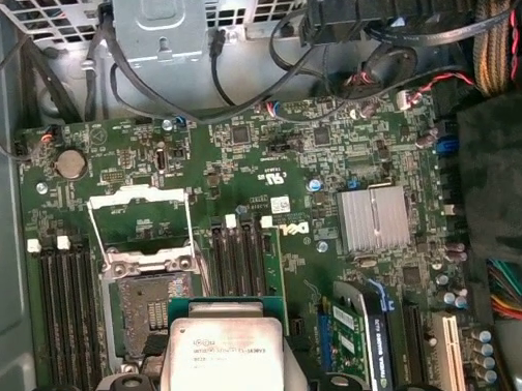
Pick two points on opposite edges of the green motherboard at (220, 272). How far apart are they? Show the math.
Real span: about 29.6 cm
Endpoints: (28, 288), (443, 254)
Span in the image = sqrt((443 - 28)^2 + (288 - 254)^2) = 416 px
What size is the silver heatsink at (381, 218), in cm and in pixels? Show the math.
Real span: about 4.7 cm
Endpoints: (340, 223), (407, 215)
Span in the image = sqrt((407 - 340)^2 + (223 - 215)^2) = 67 px
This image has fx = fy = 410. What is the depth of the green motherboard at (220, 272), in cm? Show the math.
Distance from the camera = focal length * real span / span in the image = 410 * 29.6 / 416 = 29.2 cm
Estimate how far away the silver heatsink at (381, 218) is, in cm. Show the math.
Distance from the camera = focal length * real span / span in the image = 410 * 4.7 / 67 = 28.8 cm
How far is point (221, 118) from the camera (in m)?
0.288
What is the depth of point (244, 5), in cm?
28.0
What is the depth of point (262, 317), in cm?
16.3
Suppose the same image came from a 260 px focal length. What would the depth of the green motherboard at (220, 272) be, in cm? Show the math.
Distance from the camera = focal length * real span / span in the image = 260 * 29.6 / 416 = 18.5 cm
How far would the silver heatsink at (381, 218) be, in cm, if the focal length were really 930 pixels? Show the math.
Distance from the camera = focal length * real span / span in the image = 930 * 4.7 / 67 = 65.2 cm
